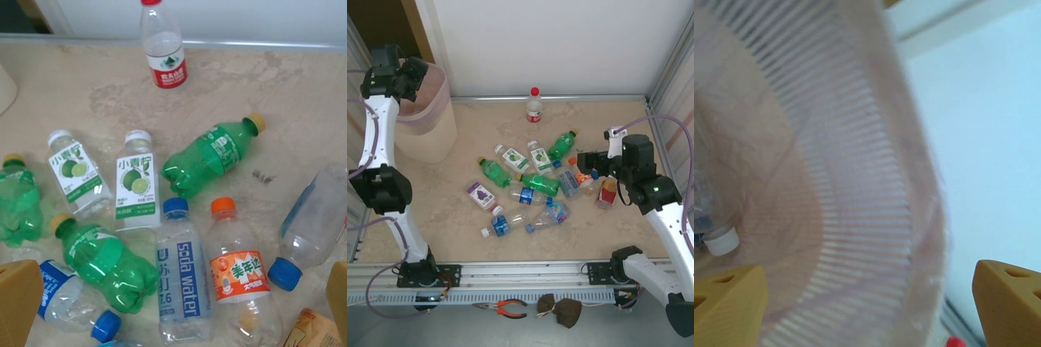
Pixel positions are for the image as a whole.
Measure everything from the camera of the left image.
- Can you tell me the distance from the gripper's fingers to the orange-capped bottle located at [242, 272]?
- about 8.3 in
